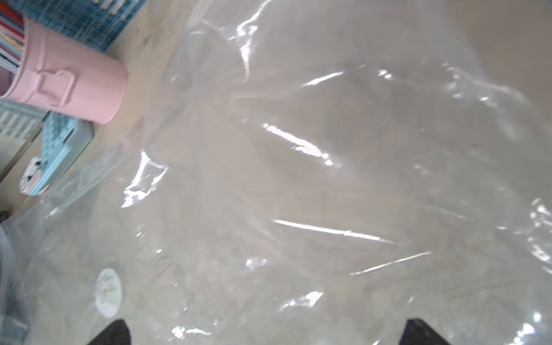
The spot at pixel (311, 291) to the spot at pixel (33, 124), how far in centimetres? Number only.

61.2

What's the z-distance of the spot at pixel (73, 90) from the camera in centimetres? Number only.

34.6

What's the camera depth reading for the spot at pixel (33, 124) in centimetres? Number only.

54.4

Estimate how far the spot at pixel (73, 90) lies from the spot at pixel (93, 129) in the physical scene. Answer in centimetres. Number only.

9.4

